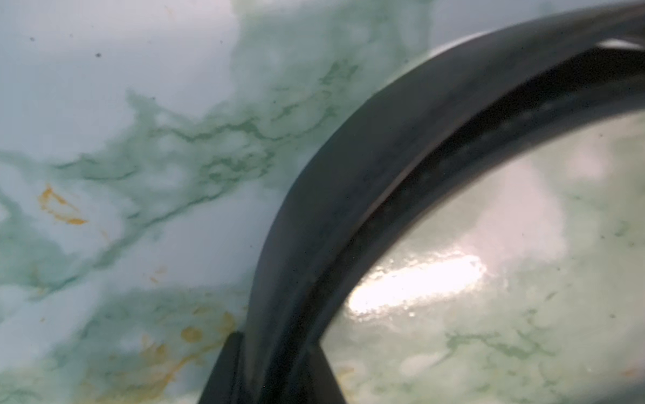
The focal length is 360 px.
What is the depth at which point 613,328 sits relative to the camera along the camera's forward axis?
0.123 metres

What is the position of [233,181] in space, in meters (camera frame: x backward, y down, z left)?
(-0.087, -0.005, 0.022)

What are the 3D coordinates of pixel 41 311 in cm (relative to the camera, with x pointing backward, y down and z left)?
(-8.5, 2.6, 7.1)

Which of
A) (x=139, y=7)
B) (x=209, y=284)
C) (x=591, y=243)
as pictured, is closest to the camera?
(x=139, y=7)

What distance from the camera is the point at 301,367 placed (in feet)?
0.250

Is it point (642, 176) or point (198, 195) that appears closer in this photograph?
point (198, 195)

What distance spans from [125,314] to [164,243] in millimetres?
21

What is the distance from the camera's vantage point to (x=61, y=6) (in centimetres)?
6.7

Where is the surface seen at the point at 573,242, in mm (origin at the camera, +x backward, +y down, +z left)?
(-112, 9, -65)

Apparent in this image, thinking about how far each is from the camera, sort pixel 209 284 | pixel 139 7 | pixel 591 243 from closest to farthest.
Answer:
1. pixel 139 7
2. pixel 209 284
3. pixel 591 243

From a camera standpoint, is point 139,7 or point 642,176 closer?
point 139,7

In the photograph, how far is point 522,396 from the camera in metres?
0.123

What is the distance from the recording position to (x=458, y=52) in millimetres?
85

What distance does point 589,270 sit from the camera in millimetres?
116

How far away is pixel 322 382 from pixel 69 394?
6.8cm

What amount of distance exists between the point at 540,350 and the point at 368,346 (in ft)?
0.161

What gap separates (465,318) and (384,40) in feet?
0.240

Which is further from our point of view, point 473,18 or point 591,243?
point 591,243

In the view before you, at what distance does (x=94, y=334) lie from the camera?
0.295ft

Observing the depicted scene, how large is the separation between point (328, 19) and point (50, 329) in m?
0.100

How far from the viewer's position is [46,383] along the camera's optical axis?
0.298 feet

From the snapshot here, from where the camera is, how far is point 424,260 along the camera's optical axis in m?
0.104
